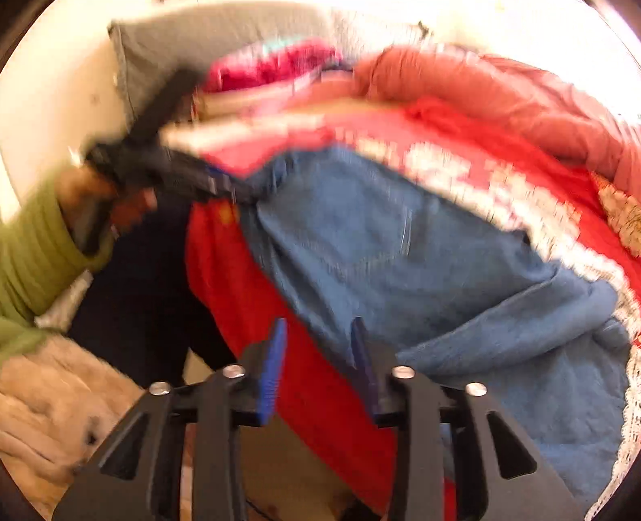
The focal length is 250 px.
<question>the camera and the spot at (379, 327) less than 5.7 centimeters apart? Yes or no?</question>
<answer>no</answer>
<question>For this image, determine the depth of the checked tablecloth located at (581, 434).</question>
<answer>I don't see a checked tablecloth.</answer>
